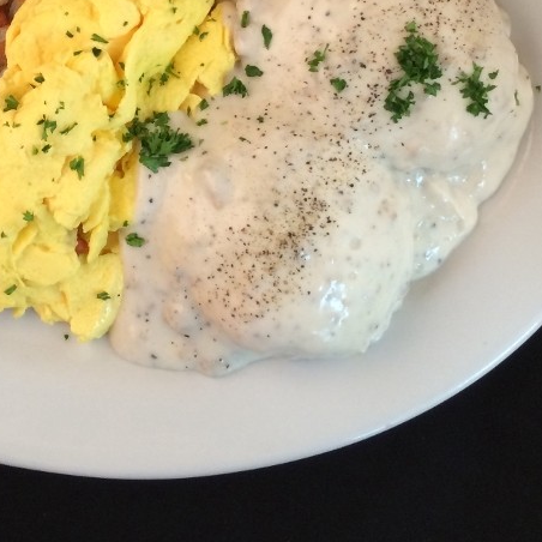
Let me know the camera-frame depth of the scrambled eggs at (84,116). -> About 0.458 m.
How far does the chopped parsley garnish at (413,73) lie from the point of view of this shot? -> About 0.455 m.
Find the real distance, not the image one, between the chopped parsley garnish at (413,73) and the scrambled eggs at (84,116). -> About 0.115 m.
